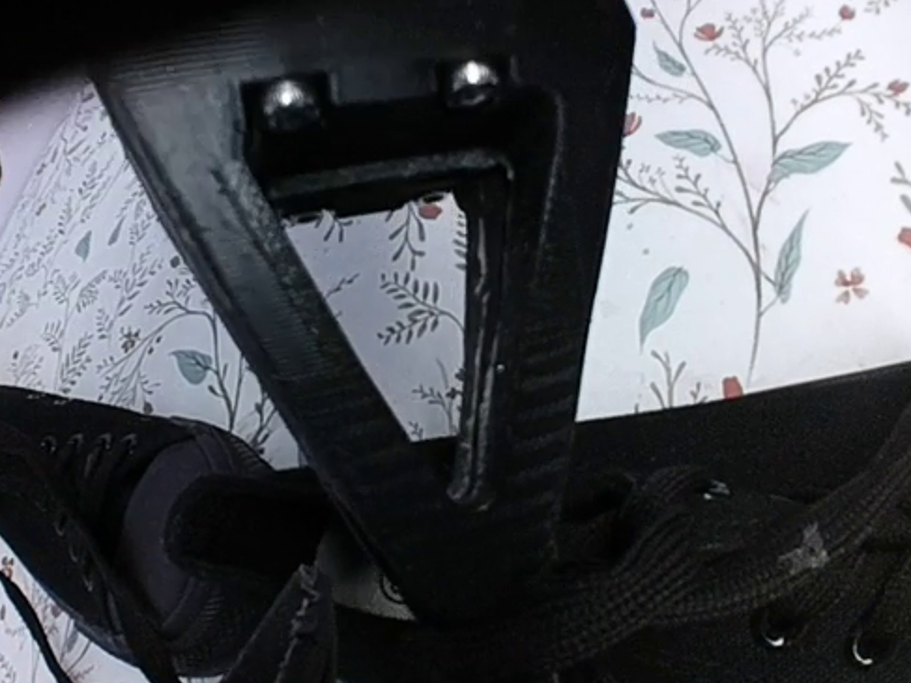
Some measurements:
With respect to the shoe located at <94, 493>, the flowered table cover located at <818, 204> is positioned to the right in the frame.
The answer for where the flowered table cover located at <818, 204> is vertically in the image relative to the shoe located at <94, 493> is up.
